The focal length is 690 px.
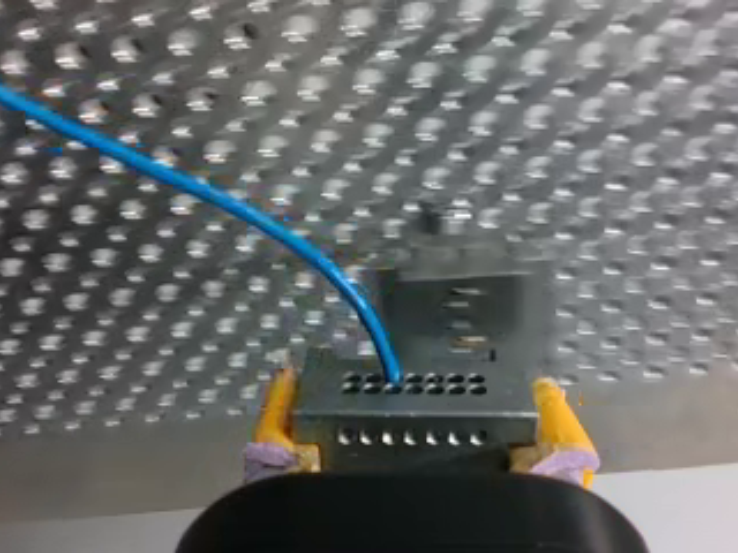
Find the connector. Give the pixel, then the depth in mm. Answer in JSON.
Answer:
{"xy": [423, 413], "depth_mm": 110}

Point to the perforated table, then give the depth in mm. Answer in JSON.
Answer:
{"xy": [663, 139], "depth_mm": 252}

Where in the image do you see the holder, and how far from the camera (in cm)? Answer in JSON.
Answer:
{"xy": [457, 305], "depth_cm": 14.5}

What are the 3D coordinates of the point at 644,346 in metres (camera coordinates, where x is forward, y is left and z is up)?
(0.303, -0.123, -0.031)

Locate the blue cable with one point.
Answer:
(162, 173)

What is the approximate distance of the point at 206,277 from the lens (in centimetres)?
29.2

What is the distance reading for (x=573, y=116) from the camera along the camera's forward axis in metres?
0.25

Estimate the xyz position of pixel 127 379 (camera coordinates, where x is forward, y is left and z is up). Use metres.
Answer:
(0.323, 0.110, -0.047)

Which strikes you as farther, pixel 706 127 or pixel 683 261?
pixel 683 261

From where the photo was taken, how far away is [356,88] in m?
0.25

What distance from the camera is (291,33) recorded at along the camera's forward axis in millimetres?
238

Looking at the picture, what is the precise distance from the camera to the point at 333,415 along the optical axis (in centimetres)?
11.2

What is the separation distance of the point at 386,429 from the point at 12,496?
33.2 centimetres

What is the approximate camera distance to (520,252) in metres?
0.28

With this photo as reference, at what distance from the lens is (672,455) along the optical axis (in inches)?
13.27

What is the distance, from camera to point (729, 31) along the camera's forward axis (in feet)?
0.76

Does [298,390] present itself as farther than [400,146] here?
No

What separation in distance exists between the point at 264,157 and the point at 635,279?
158 mm

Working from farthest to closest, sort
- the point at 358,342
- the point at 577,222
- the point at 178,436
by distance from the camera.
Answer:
the point at 178,436
the point at 358,342
the point at 577,222

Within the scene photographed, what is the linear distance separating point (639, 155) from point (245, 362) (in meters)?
0.19

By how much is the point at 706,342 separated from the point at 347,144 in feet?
0.59
